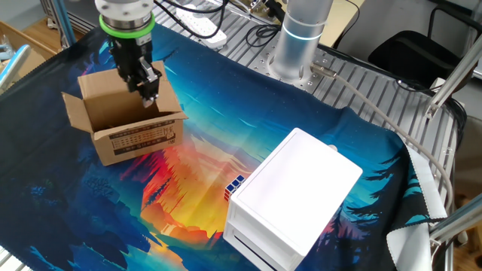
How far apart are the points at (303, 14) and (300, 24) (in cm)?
3.2
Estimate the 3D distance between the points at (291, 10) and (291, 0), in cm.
2.8
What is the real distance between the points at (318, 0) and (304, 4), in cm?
3.8
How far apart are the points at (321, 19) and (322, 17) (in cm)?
0.6
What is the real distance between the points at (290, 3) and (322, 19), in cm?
10.3
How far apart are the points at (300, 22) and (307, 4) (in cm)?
5.8
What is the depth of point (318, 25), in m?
0.990
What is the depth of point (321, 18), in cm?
97.0
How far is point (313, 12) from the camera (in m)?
0.947
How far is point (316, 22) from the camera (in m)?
0.975
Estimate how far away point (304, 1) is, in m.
0.933
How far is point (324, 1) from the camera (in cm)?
92.3
